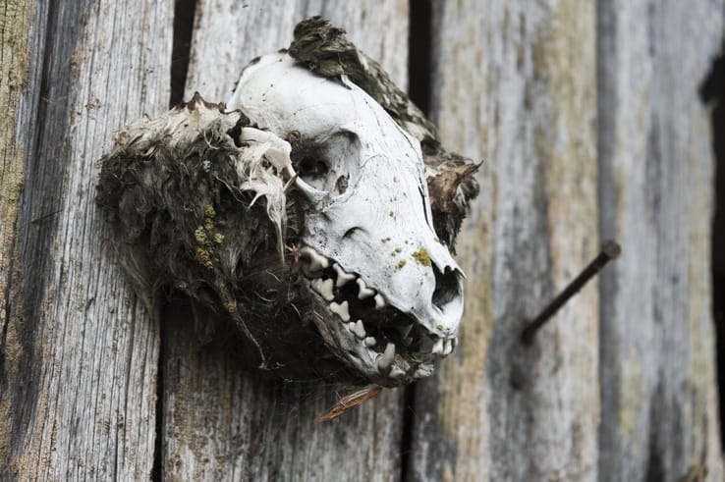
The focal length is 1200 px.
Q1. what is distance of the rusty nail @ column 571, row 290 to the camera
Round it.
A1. Approximately 73 cm.

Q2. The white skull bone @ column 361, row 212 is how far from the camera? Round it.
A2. Approximately 56 cm.

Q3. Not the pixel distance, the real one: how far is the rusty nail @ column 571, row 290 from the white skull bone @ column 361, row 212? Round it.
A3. Approximately 22 cm.

